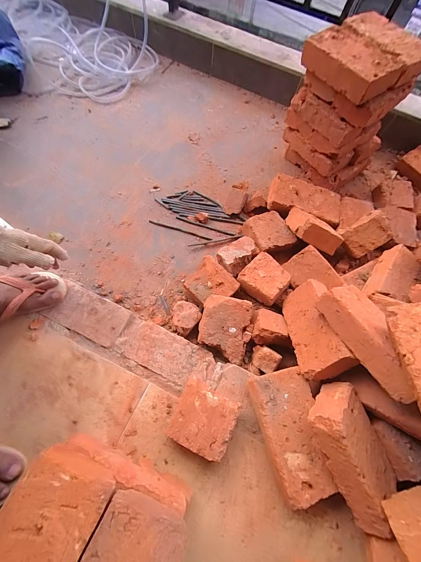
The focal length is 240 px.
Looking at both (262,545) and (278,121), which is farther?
(278,121)

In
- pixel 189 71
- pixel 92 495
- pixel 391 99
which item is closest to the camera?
pixel 92 495

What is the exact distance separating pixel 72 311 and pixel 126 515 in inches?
14.49

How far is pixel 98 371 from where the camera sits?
0.48 m

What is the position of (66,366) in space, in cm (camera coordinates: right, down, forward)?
(-28.2, 16.7, 47.4)

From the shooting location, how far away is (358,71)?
49.9 cm

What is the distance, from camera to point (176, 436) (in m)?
0.41

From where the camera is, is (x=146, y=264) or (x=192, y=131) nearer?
(x=146, y=264)

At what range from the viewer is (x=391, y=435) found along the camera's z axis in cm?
41.7

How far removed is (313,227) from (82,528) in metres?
0.64

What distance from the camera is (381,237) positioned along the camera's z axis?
1.967 ft

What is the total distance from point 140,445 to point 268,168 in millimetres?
808

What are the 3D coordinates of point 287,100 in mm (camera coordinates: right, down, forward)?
(274, -641, 859)

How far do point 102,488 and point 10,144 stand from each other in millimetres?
882

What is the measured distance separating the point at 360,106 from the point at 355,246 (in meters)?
0.31

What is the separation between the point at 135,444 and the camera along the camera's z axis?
439 mm

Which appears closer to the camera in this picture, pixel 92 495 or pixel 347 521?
pixel 92 495

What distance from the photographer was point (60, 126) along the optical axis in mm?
732

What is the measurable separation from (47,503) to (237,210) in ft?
2.19

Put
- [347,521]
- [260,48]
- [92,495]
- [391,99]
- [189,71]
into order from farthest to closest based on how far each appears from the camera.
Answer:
[189,71]
[260,48]
[391,99]
[347,521]
[92,495]

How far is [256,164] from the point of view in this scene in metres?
0.78

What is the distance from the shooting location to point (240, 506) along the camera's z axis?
413mm

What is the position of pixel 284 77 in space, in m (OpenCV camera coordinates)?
(0.245, -0.675, 0.803)
